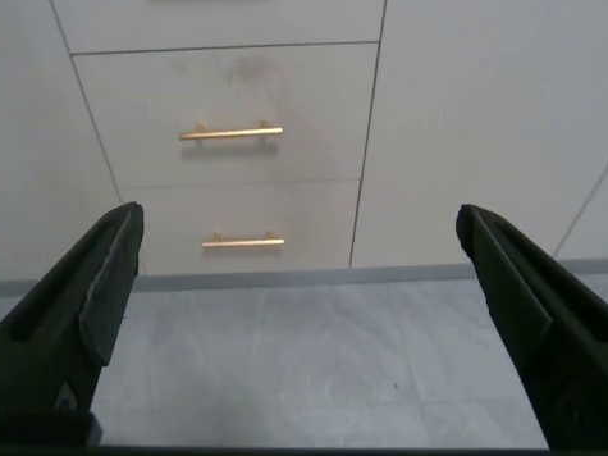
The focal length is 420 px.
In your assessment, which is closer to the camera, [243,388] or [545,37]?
[545,37]

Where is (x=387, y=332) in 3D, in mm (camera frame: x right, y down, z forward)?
(169, 216, 876)

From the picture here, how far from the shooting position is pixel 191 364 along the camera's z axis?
82.2 cm

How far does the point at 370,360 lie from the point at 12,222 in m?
0.73

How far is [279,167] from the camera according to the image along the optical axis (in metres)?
0.68

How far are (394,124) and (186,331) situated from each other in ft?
1.92

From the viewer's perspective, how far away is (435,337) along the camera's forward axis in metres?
0.87

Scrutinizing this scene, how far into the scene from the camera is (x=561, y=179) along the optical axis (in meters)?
0.76

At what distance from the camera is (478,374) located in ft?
2.70

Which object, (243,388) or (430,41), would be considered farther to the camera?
(243,388)

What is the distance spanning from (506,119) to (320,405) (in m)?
0.58

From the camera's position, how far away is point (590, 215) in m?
0.83

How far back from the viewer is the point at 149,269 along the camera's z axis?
2.737 ft

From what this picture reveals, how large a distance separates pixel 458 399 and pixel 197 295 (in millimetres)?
571

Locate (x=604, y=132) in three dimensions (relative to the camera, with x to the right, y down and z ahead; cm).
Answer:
(47.4, -15.1, 69.1)

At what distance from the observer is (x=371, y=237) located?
823 mm

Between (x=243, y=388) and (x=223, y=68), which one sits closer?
(x=223, y=68)

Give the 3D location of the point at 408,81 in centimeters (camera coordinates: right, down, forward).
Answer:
(14.6, -20.7, 59.6)

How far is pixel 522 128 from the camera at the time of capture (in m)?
0.67

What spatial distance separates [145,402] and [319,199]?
0.51 meters

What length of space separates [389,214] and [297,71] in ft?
1.08
